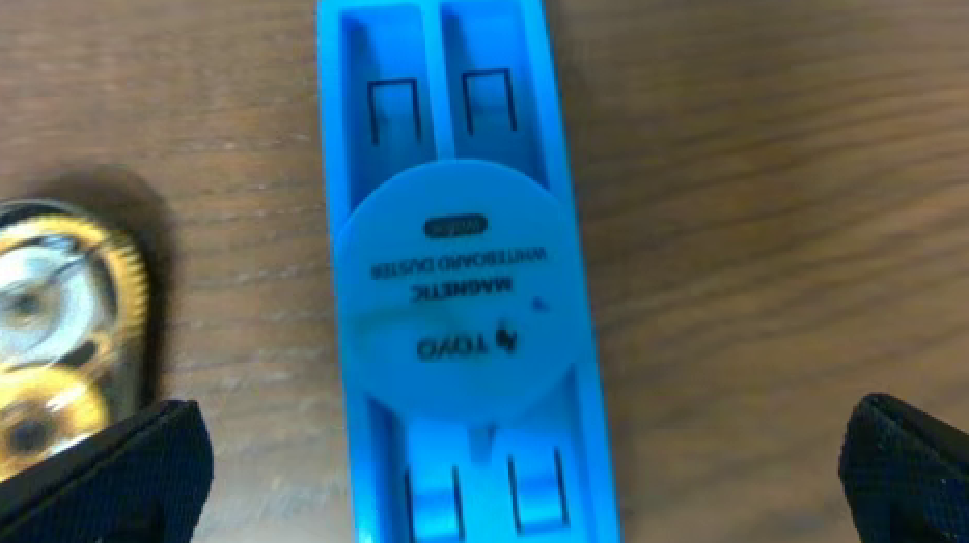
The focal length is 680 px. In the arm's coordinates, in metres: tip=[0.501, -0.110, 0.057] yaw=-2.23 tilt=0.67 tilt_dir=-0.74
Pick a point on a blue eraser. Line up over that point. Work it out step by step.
Blue eraser: at (463, 280)
Spot straight below the gripper: (505, 426)
Error right in the picture ≈ -0.009 m
Error up in the picture ≈ 0.027 m
Picture right, in the arm's axes = (cos(yaw), sin(yaw)) = (cos(-2.23), sin(-2.23)) = (-0.612, -0.790)
Picture up, in the arm's axes = (-sin(yaw), cos(yaw)) = (0.790, -0.612)
Move = error right · picture right + error up · picture up = -0.009 · (-0.612, -0.790) + 0.027 · (0.790, -0.612) = (0.027, -0.009) m
New position = tip + move = (0.501, -0.110) + (0.027, -0.009) = (0.528, -0.119) m
Distance to move = √(0.027² + (-0.009)²) = 0.028 m
Lined up before moving (within 0.02 m)? 0.028 ≥ 0.02, so no
